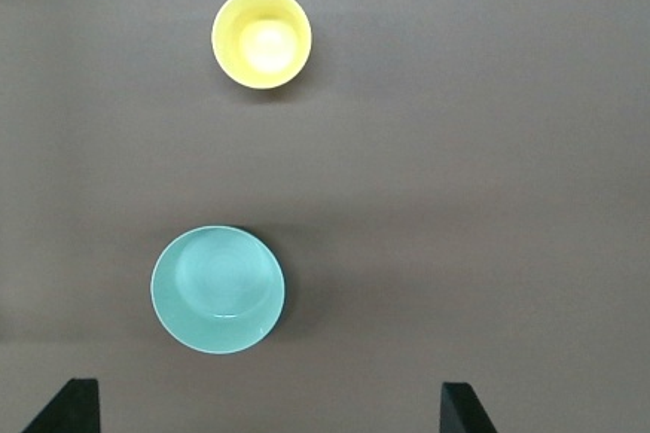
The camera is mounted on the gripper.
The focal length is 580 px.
- How far ahead, along the approach direction, is the green bowl @ 217,289 from the gripper fingers (mm)? Roughly is fine. Tell me briefly.
- Roughly 395 millimetres.
- Find the left/right offset of the green bowl @ 217,289 relative to the tips of the gripper. Measure in mm. Roughly is fine. Tell me briefly.
- 80 millimetres to the left, more or less.
